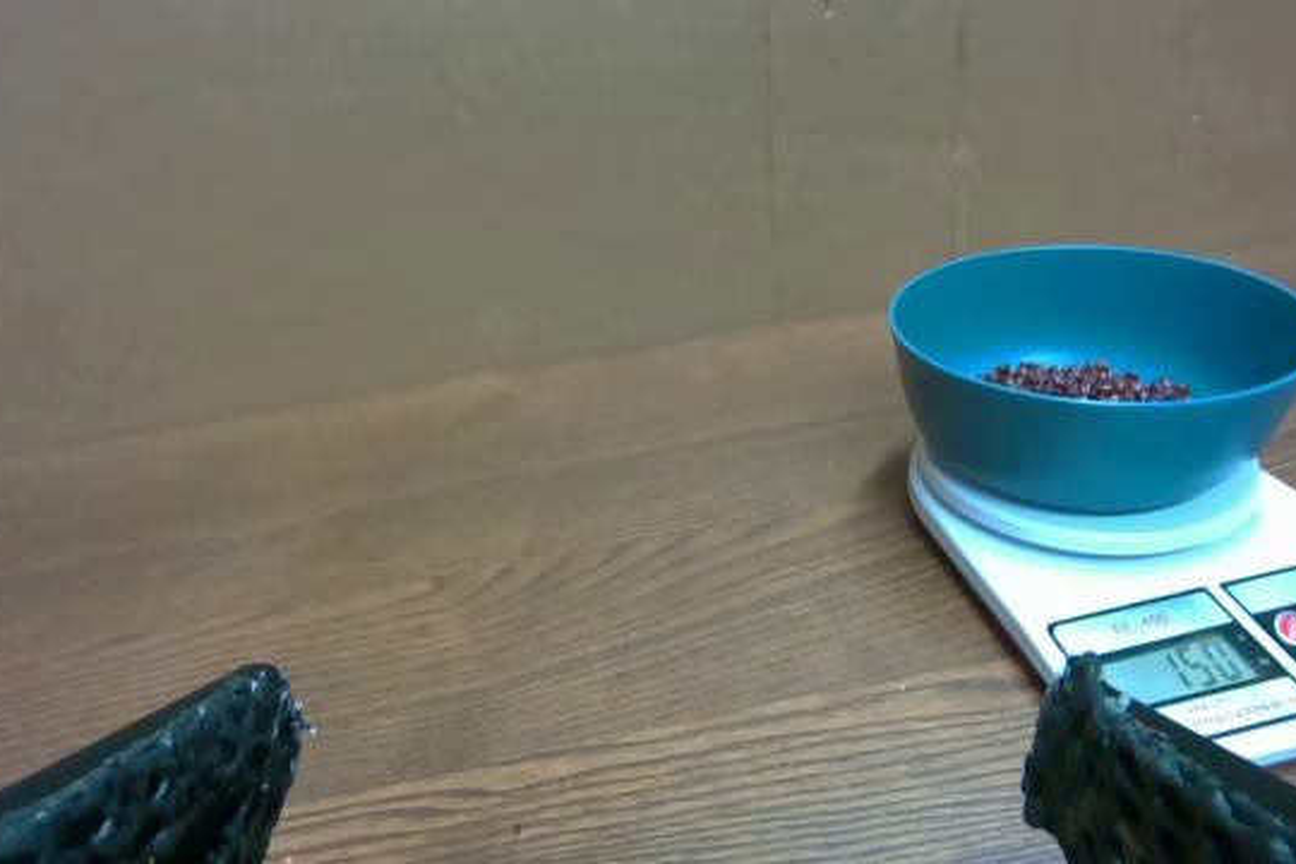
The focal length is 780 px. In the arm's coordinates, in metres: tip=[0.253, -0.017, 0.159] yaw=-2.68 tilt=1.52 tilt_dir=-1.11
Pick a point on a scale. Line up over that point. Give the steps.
Scale: pixel (1258, 622)
Spot straight below the gripper: below the image
Gap right in the image ≈ 0.200 m
Gap up in the image ≈ 0.148 m
Image right, in the arm's axes = (cos(yaw), sin(yaw)) = (cos(-2.68), sin(-2.68)) = (-0.895, -0.445)
Image up, in the arm's axes = (-sin(yaw), cos(yaw)) = (0.445, -0.895)
Move = gap right * image right + gap up * image up = 0.200 * (-0.895, -0.445) + 0.148 * (0.445, -0.895) = (-0.113, -0.221) m
Goal = tip + move = (0.253, -0.017) + (-0.113, -0.221) = (0.140, -0.238) m
Distance to move = sqrt((-0.113)^2 + (-0.221)^2) = 0.248 m
Lined up to begin with (within 0.02 m)? 0.248 >= 0.02, so no
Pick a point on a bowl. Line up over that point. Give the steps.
Bowl: pixel (1167, 313)
Spot straight below the gripper: below the image
Gap right in the image ≈ 0.233 m
Gap up in the image ≈ 0.294 m
Image right, in the arm's axes = (cos(yaw), sin(yaw)) = (cos(-2.68), sin(-2.68)) = (-0.895, -0.445)
Image up, in the arm's axes = (-sin(yaw), cos(yaw)) = (0.445, -0.895)
Move = gap right * image right + gap up * image up = 0.233 * (-0.895, -0.445) + 0.294 * (0.445, -0.895) = (-0.078, -0.367) m
Goal = tip + move = (0.253, -0.017) + (-0.078, -0.367) = (0.175, -0.384) m
Distance to move = sqrt((-0.078)^2 + (-0.367)^2) = 0.375 m
Lined up to begin with (within 0.02 m)? 0.375 >= 0.02, so no
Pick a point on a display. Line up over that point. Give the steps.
Display: pixel (1189, 668)
Spot straight below the gripper: below the image
Gap right in the image ≈ 0.166 m
Gap up in the image ≈ 0.132 m
Image right, in the arm's axes = (cos(yaw), sin(yaw)) = (cos(-2.68), sin(-2.68)) = (-0.895, -0.445)
Image up, in the arm's axes = (-sin(yaw), cos(yaw)) = (0.445, -0.895)
Move = gap right * image right + gap up * image up = 0.166 * (-0.895, -0.445) + 0.132 * (0.445, -0.895) = (-0.090, -0.192) m
Goal = tip + move = (0.253, -0.017) + (-0.090, -0.192) = (0.163, -0.209) m
Distance to move = sqrt((-0.090)^2 + (-0.192)^2) = 0.212 m
Lined up to begin with (within 0.02 m)? 0.212 >= 0.02, so no
